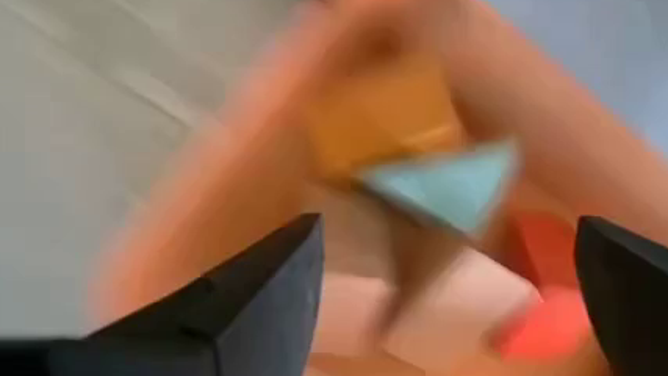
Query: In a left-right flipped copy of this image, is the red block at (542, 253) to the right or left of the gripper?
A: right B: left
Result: B
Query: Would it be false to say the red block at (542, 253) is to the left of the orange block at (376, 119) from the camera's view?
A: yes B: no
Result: A
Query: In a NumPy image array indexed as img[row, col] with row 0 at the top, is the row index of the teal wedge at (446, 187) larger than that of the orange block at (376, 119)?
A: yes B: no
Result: A
